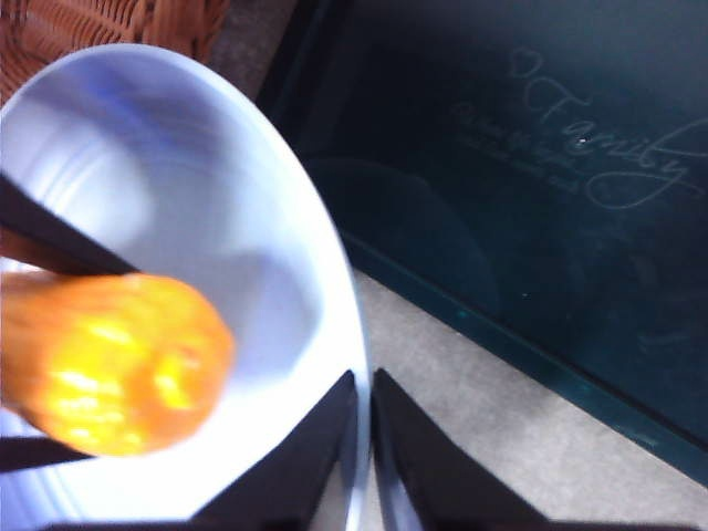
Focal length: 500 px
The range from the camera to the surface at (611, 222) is 17.4 cm.
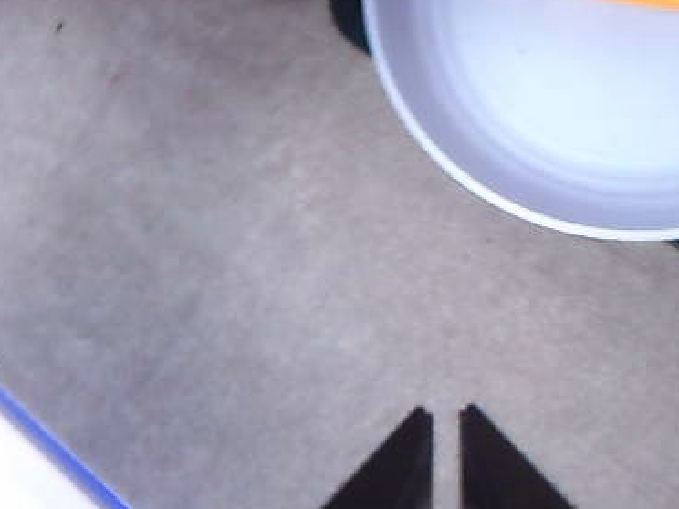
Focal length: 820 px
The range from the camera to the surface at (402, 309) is 31.6 cm.
